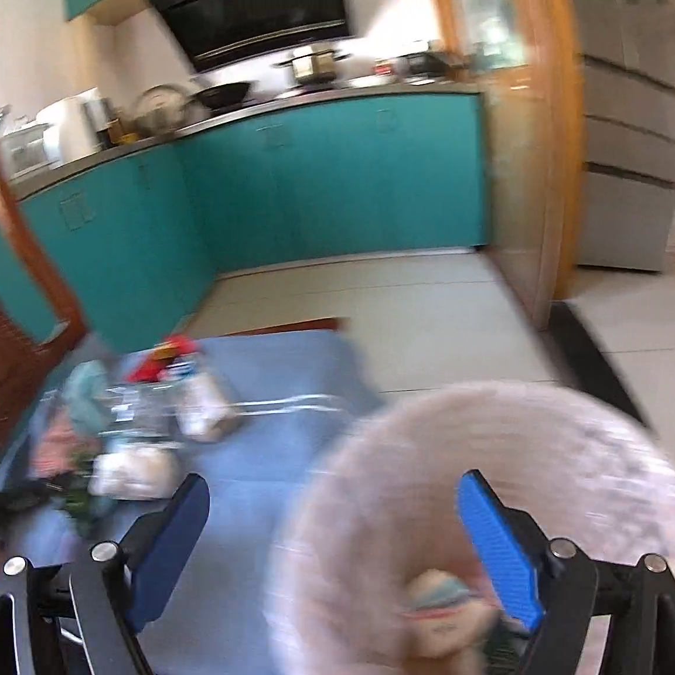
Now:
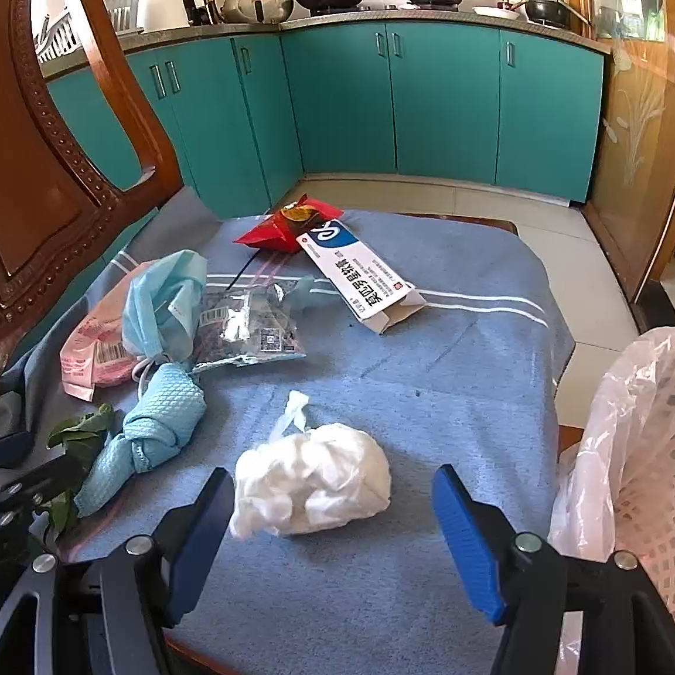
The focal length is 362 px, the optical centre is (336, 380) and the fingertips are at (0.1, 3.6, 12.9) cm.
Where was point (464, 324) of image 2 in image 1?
[269, 425]
